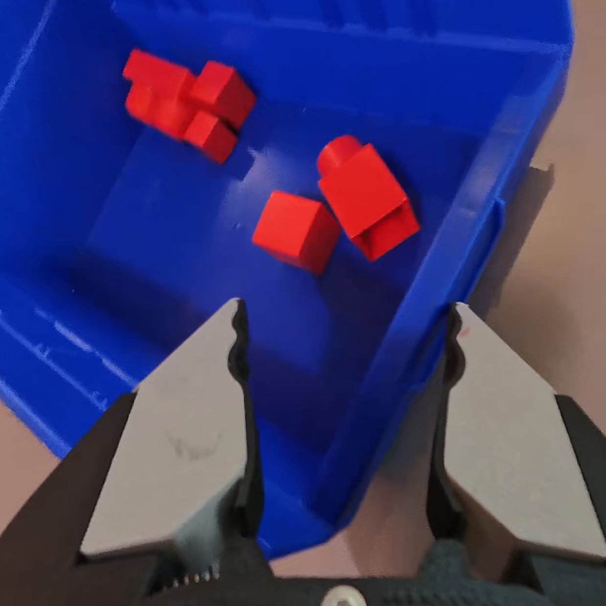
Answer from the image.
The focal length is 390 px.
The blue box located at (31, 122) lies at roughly 28.0 centimetres from the camera.
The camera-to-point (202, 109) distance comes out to 26.8 centimetres.
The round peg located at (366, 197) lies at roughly 18.6 centimetres from the camera.
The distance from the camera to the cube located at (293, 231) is 20.7 centimetres.
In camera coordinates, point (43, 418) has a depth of 15.2 centimetres.
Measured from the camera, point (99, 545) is 6.2 centimetres away.
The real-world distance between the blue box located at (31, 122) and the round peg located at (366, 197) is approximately 22.8 centimetres.
